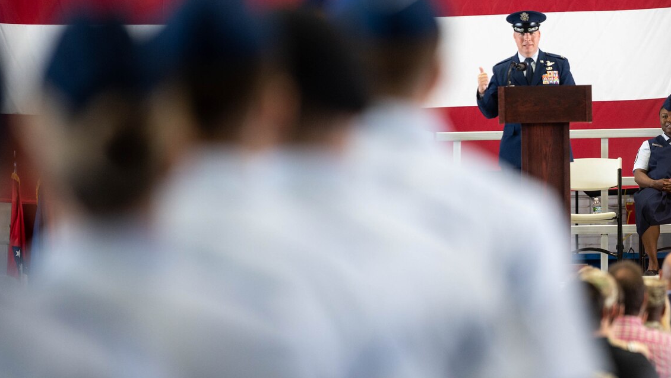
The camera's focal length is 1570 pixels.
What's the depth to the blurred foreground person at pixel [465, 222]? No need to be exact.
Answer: ~2.7 metres
